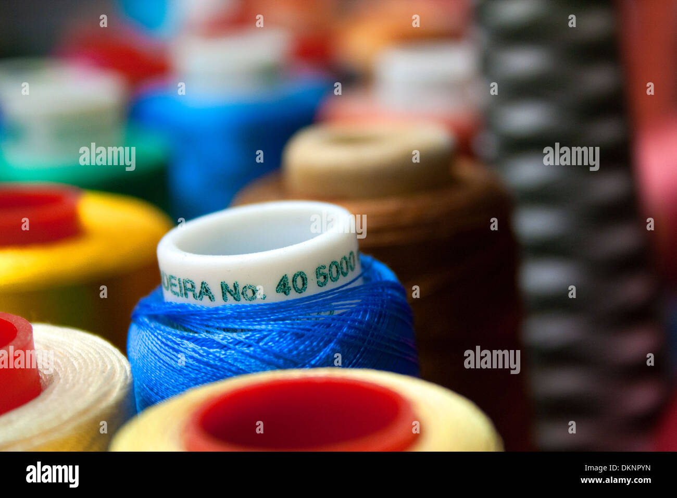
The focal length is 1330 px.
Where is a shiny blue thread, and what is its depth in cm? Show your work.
Location: (271, 336)
Edges: (129, 354), (412, 318)
Size in pixels = sqrt((412 - 129)**2 + (354 - 318)**2) = 285 px
Physical size ~ 5.4 cm
Depth = focal length * physical size / size in pixels = 1330 * 5.4 / 285 = 25.2 cm
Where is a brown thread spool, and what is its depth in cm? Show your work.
Location: (437, 264)
Edges: (336, 126), (528, 446)
Size in pixels = sqrt((528 - 336)**2 + (446 - 126)**2) = 373 px
Physical size ~ 9.4 cm
Depth = focal length * physical size / size in pixels = 1330 * 9.4 / 373 = 33.5 cm
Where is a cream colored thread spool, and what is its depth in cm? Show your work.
Location: (422, 398)
Edges: (116, 435), (482, 414)
Size in pixels = sqrt((482 - 116)**2 + (435 - 414)**2) = 367 px
Physical size ~ 6.0 cm
Depth = focal length * physical size / size in pixels = 1330 * 6.0 / 367 = 21.7 cm
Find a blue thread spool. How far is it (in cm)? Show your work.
Location: (267, 313)
Edges: (133, 315), (401, 288)
Size in pixels = sqrt((401 - 133)**2 + (315 - 288)**2) = 269 px
Physical size ~ 5.1 cm
Depth = focal length * physical size / size in pixels = 1330 * 5.1 / 269 = 25.2 cm
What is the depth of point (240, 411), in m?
0.22
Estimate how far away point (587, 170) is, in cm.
41.2
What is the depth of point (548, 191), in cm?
41.9
